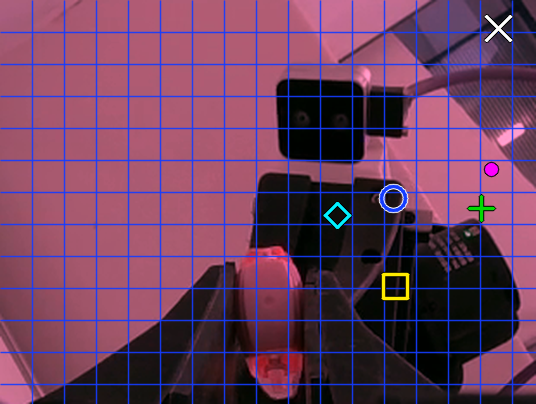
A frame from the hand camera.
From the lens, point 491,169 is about 208.4 cm away.
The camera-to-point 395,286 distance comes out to 27.5 cm.
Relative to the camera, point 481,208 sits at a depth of 206.3 cm.
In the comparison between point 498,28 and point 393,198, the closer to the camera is point 393,198.
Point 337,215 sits 29.3 cm from the camera.
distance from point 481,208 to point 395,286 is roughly 188.8 cm
